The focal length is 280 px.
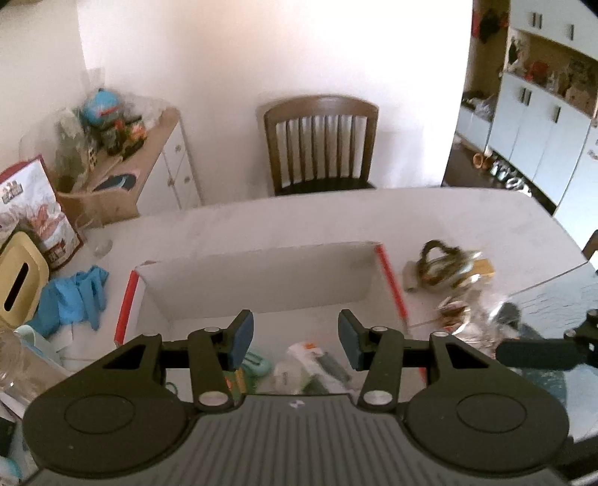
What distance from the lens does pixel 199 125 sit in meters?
0.992

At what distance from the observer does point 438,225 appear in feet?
1.546

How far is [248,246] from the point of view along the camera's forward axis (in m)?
0.448

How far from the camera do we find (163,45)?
0.727m

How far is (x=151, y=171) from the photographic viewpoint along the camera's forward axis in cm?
63.3

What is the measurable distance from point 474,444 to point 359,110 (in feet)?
3.633

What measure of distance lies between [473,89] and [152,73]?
3093mm

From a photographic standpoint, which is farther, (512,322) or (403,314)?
(512,322)

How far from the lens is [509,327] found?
311 millimetres

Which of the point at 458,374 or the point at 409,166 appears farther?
the point at 409,166

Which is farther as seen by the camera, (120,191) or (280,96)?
(280,96)

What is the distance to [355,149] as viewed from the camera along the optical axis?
1101mm

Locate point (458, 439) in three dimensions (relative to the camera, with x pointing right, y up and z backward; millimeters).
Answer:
(31, -37, -38)

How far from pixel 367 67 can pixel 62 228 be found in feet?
3.727

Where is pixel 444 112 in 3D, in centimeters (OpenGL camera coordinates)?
(72.0, 66.2, -110.5)

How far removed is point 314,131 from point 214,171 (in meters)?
0.458

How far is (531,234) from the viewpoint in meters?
0.448

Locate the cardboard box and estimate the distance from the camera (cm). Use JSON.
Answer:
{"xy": [262, 277], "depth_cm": 31.2}
